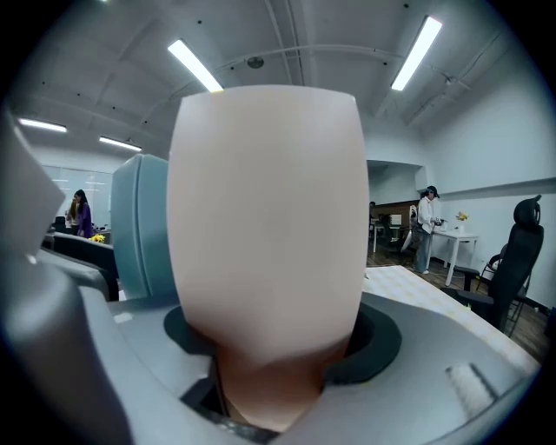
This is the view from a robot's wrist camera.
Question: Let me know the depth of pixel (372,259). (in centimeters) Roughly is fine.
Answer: Approximately 254 cm.

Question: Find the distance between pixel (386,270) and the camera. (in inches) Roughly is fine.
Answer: I'd estimate 20 in.

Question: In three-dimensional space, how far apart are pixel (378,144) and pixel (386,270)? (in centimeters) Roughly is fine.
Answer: It's about 282 cm.

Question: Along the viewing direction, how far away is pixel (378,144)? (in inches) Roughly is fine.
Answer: Roughly 82 in from the viewpoint.

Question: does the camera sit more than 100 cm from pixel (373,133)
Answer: Yes

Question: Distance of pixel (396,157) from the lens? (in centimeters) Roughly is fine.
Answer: It's roughly 200 cm from the lens.

